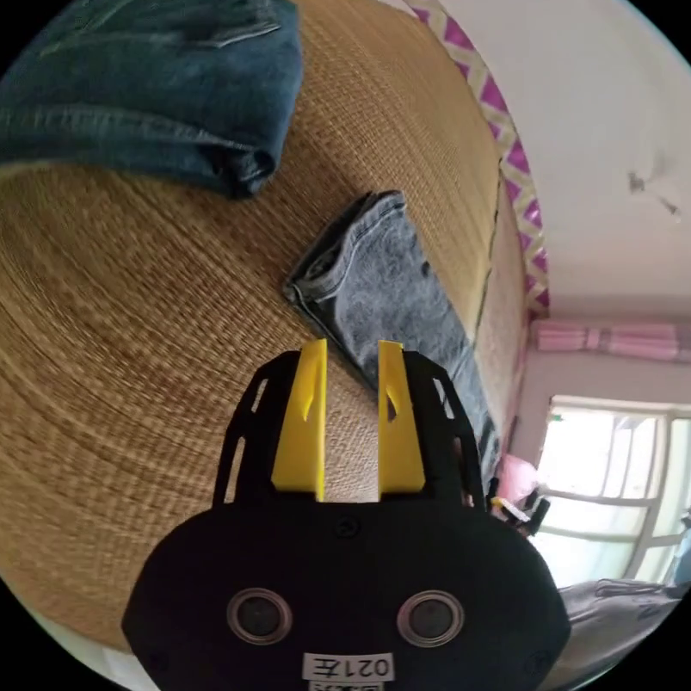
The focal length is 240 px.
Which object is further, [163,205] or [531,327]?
[531,327]

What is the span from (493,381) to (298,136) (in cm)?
118.1

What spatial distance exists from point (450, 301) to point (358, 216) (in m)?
0.322

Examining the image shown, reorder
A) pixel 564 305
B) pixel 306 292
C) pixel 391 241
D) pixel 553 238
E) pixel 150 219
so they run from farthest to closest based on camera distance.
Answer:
pixel 564 305 → pixel 553 238 → pixel 391 241 → pixel 306 292 → pixel 150 219

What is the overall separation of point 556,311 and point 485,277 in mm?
2482

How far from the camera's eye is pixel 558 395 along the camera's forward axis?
6.407ft

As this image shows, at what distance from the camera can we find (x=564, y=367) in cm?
202.0

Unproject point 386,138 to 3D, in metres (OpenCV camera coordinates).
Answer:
(0.072, -0.373, 0.336)

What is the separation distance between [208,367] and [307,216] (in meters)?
0.188

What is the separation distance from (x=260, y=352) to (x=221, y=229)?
11.9cm

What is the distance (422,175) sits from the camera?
0.419 metres

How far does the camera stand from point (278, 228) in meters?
0.225

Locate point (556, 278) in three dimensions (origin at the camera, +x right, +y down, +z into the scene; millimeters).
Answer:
(2218, -698, 1904)

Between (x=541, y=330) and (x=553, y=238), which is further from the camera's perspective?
(x=541, y=330)

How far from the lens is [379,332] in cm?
32.7

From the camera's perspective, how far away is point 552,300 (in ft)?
7.010

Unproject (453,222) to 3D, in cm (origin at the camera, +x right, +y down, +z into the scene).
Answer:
(27.7, -31.5, 53.7)

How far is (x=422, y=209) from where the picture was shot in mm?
418

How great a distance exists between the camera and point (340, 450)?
301 millimetres

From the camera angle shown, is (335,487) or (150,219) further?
(335,487)

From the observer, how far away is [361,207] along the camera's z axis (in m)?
0.295

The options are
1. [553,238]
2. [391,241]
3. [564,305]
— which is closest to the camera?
[391,241]

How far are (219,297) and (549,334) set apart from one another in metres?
3.079
